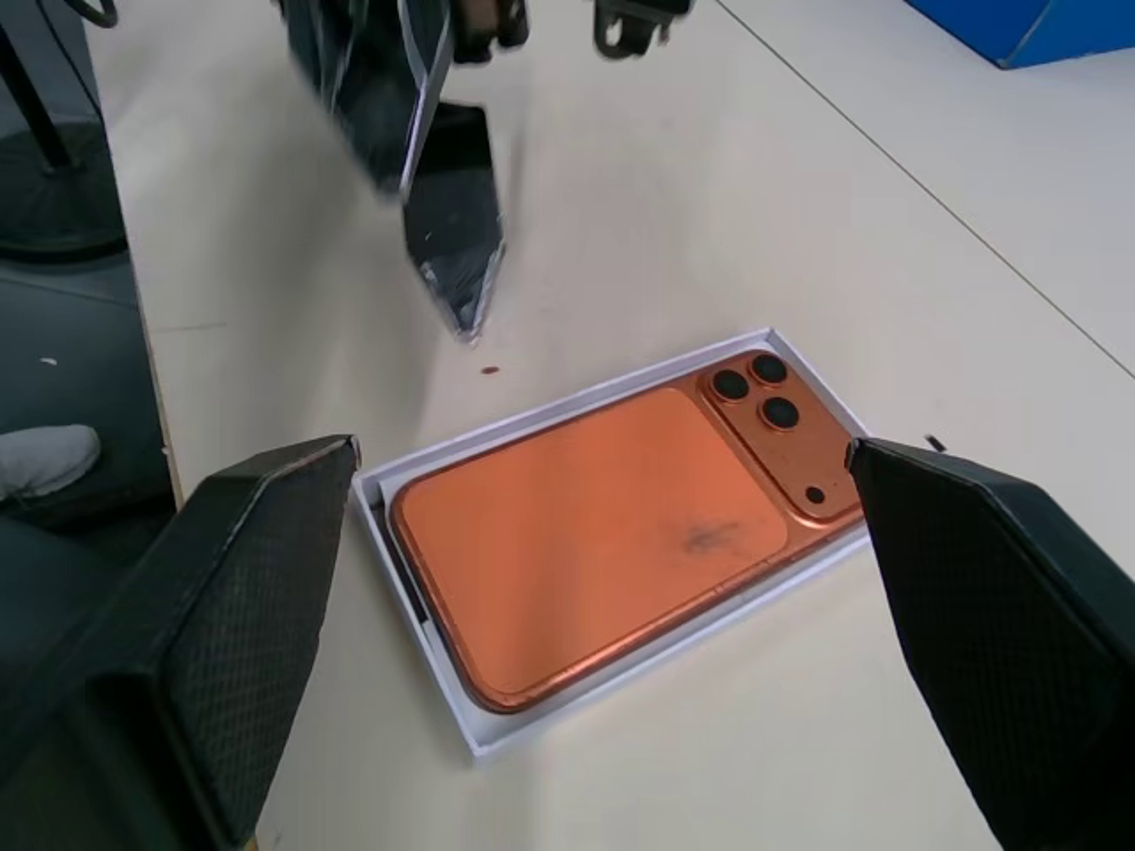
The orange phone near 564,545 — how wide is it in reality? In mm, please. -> About 83 mm.
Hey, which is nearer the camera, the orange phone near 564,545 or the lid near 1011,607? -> The lid.
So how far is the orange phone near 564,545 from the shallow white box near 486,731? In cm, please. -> About 6.2 cm.
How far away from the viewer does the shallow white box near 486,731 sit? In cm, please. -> About 20.0 cm.
